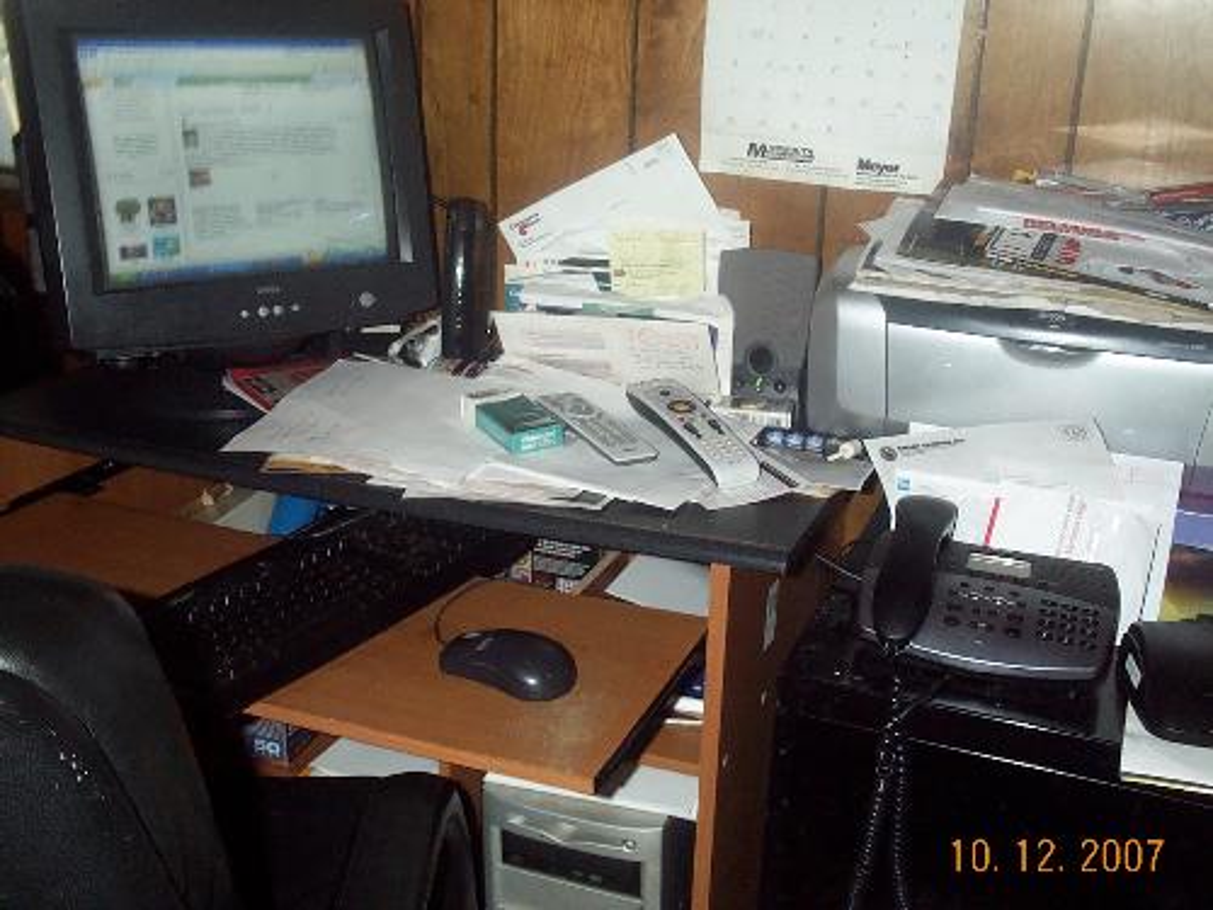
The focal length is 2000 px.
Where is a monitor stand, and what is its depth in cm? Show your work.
Pixel: (171, 391)
Edge pixels: (93, 377), (255, 411)
Span in the image = sqrt((255 - 93)**2 + (411 - 377)**2) = 166 px
Actual span ~ 16.4 cm
Depth = focal length * actual span / span in the image = 2000 * 16.4 / 166 = 197.6 cm
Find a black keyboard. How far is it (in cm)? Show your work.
Pixel: (309, 600)
Edge pixels: (163, 663), (527, 537)
Span in the image = sqrt((527 - 163)**2 + (663 - 537)**2) = 385 px
Actual span ~ 35.4 cm
Depth = focal length * actual span / span in the image = 2000 * 35.4 / 385 = 183.9 cm
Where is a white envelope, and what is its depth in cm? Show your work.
Pixel: (617, 200)
Edge pixels: (503, 234), (699, 178)
Span in the image = sqrt((699 - 503)**2 + (234 - 178)**2) = 204 px
Actual span ~ 21.8 cm
Depth = focal length * actual span / span in the image = 2000 * 21.8 / 204 = 213.7 cm
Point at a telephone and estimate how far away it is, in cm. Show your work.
Pixel: (986, 603)
Edge pixels: (867, 569), (1114, 639)
Span in the image = sqrt((1114 - 867)**2 + (639 - 569)**2) = 257 px
Actual span ~ 21.0 cm
Depth = focal length * actual span / span in the image = 2000 * 21.0 / 257 = 163.4 cm
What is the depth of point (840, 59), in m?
2.019
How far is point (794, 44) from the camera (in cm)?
203.4
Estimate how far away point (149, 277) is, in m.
1.904
